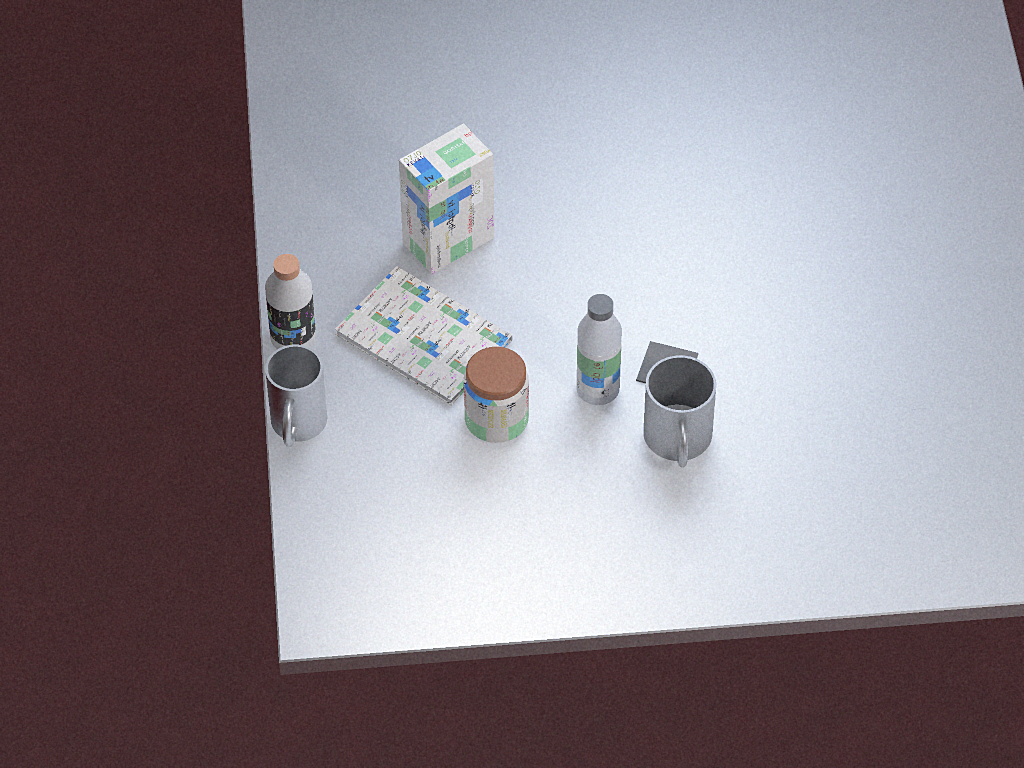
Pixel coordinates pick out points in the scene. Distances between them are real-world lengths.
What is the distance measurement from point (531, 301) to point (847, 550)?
0.510 m

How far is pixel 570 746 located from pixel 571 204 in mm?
961

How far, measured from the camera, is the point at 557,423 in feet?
12.616

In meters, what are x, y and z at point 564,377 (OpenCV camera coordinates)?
(0.062, -0.008, 3.885)

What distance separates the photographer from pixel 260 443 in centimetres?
497.1

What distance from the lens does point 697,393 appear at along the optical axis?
382.5cm

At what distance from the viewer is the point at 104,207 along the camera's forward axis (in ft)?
17.210

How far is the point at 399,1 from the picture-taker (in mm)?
4244

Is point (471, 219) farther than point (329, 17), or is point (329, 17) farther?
point (329, 17)

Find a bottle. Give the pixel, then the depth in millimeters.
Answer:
(290, 304), 3829 millimeters

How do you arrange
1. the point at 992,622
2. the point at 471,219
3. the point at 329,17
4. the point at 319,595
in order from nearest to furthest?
1. the point at 319,595
2. the point at 471,219
3. the point at 329,17
4. the point at 992,622

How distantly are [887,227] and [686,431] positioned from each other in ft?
1.501

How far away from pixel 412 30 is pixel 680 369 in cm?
68.5

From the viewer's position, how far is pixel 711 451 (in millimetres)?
3821

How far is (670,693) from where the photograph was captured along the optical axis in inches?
185.35

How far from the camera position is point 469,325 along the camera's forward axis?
3.917 m

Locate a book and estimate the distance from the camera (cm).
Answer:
(420, 333), 391.0 cm

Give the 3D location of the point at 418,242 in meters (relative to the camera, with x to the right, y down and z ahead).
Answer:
(-0.113, -0.171, 3.960)

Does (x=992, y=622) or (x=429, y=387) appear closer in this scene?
(x=429, y=387)
